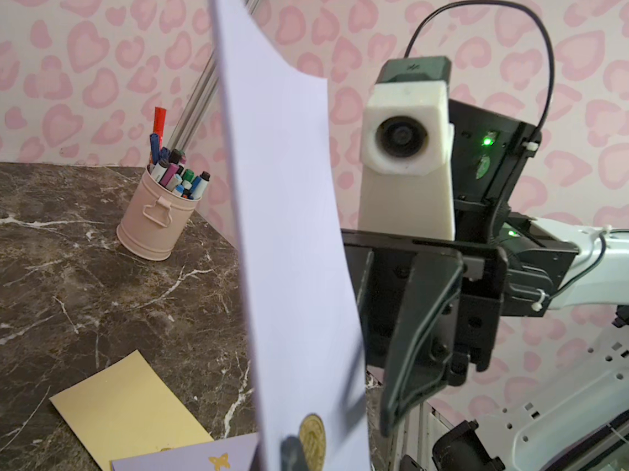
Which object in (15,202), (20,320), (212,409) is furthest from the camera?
(15,202)

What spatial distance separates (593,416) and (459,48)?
1.871 ft

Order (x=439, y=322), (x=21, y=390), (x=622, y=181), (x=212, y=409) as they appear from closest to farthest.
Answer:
(x=439, y=322) → (x=21, y=390) → (x=212, y=409) → (x=622, y=181)

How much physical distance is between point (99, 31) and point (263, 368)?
67.0 cm

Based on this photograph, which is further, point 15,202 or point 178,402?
point 15,202

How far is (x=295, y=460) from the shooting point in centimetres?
7.6

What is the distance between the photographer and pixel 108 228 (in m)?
0.551

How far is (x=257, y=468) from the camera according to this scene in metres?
0.077

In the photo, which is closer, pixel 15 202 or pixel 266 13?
pixel 15 202

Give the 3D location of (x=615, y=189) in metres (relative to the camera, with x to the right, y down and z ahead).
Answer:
(0.490, -0.070, 0.664)

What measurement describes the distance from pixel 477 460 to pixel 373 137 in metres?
0.441

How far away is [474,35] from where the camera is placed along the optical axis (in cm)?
69.3

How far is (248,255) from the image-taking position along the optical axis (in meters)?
0.070

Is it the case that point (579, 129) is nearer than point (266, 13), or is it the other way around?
point (579, 129)

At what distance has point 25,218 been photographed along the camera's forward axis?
1.494 feet

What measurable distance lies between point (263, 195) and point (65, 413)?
13.88 inches

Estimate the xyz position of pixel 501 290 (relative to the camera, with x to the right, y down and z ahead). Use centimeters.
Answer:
(9.0, 2.5, 19.0)

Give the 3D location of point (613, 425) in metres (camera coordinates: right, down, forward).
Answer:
(0.319, 0.192, 0.426)

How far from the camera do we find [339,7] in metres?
0.748

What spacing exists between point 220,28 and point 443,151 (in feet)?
0.388

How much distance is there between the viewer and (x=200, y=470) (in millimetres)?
352

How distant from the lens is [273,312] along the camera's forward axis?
0.258ft

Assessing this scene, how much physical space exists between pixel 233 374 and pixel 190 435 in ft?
0.379
